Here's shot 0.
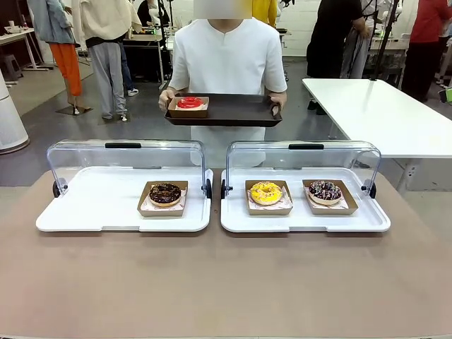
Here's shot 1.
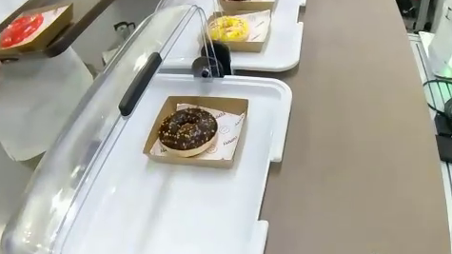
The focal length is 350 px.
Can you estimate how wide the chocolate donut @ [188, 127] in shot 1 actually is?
9.6 centimeters

